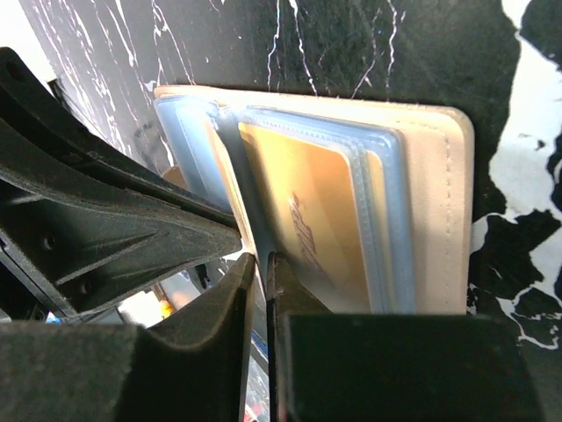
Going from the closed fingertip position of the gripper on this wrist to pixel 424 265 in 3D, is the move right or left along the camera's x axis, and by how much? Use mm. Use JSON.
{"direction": "right", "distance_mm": 42}

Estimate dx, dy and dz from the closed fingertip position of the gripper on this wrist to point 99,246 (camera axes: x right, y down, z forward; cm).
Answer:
(-6.9, -0.4, 1.2)

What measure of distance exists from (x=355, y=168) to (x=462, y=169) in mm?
25

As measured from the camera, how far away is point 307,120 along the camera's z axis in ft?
0.332

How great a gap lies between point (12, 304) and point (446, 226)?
0.161m

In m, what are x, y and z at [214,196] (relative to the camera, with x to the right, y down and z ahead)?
(-0.032, -0.007, 0.186)

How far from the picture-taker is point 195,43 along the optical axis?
0.143 meters

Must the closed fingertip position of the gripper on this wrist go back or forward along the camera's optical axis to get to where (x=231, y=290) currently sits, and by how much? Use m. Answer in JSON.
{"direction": "back", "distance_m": 0.050}

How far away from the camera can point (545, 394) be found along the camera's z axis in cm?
8.7

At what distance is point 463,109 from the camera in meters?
0.070

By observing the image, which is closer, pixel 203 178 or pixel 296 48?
pixel 296 48

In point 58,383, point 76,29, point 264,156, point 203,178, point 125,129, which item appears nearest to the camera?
point 58,383

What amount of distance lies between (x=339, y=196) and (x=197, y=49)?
0.280 feet

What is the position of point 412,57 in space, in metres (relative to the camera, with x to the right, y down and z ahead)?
(0.025, -0.029, 0.073)

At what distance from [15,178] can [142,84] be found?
115 millimetres

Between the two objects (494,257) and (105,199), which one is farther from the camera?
(105,199)

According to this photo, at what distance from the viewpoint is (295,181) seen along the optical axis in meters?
0.115

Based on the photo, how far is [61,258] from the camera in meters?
0.157

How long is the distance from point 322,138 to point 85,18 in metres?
0.235

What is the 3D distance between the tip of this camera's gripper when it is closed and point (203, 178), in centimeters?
5.8

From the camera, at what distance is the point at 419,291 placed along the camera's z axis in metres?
0.095

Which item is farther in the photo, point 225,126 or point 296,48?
point 225,126

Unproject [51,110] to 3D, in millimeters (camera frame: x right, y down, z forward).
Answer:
(-93, -41, 153)

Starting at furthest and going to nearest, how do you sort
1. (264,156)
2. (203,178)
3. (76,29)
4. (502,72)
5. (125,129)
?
(125,129), (76,29), (203,178), (264,156), (502,72)

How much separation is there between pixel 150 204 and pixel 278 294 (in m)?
0.082

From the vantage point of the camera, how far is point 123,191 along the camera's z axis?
151mm

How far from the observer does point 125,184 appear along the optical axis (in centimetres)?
16.1
